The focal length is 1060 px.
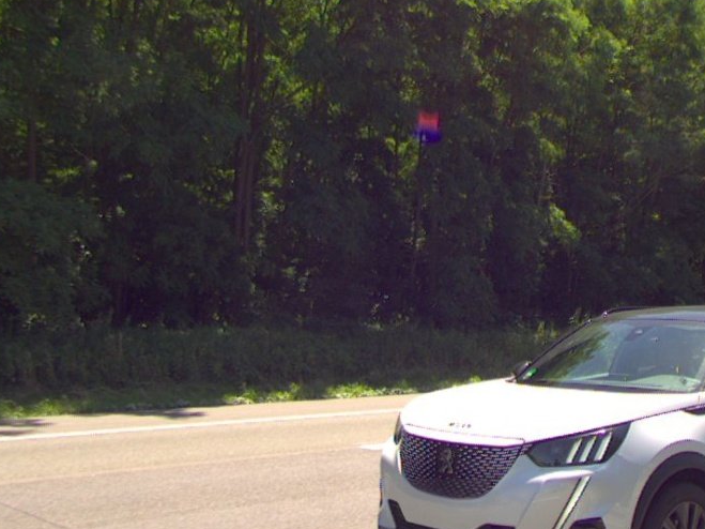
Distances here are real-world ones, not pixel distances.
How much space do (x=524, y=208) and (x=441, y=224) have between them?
2.56 m

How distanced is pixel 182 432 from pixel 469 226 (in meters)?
16.6

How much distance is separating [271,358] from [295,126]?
6.32m

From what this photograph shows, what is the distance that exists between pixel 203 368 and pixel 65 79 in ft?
26.5

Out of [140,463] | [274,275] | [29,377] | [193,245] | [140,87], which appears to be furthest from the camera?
[274,275]

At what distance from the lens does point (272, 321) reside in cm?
2620

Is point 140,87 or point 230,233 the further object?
point 230,233

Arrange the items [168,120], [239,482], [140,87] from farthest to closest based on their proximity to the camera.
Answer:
[168,120], [140,87], [239,482]

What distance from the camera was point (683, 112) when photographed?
34896 millimetres

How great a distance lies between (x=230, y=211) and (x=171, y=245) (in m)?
3.76

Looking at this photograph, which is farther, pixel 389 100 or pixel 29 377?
pixel 389 100

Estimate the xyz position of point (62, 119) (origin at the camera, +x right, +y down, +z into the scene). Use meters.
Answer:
(-5.64, -2.71, 21.17)

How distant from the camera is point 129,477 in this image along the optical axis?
9677 mm

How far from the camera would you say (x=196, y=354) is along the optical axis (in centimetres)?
2061

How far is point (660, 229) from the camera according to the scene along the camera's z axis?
3517cm

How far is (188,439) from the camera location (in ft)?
40.6

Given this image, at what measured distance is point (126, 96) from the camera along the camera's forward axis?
67.9 feet

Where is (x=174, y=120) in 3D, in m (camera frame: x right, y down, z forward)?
(-3.67, -2.86, 22.40)

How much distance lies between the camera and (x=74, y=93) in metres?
22.0

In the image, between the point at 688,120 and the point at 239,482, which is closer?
the point at 239,482

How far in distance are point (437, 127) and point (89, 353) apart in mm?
11213

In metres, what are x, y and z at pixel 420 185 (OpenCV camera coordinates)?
(1.80, -1.95, 27.72)

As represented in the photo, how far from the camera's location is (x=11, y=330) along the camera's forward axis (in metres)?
19.3
